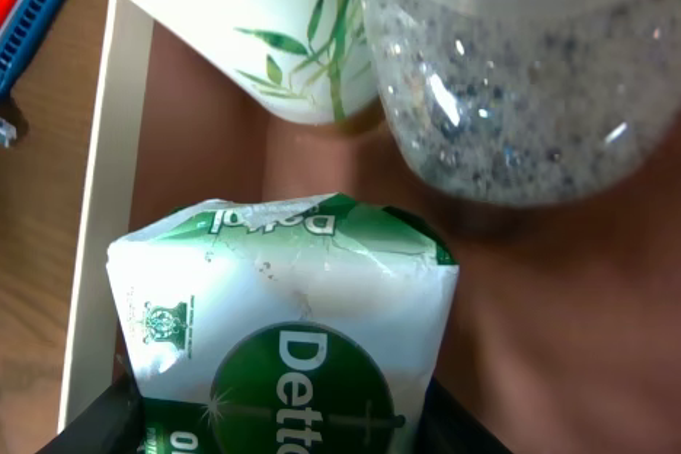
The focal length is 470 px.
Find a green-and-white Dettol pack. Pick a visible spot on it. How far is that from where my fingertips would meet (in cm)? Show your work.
Where the fingertips would meet: pixel (279, 401), depth ~ 9.5 cm
Green-and-white Dettol pack: pixel (283, 297), depth ~ 6.9 cm
Ahead = object depth - fingertip depth = 6.9 - 9.5 = -2.6 cm
Right of the fingertips ~ 0.1 cm
Down from the fingertips ~ -2.5 cm
Distance = sqrt(ahead**2 + right**2 + down**2) = sqrt((-2.6)**2 + 0.1**2 + (-2.5)**2) = 3.6 cm
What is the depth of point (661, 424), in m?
0.136
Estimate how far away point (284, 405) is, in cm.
7.1
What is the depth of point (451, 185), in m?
0.068
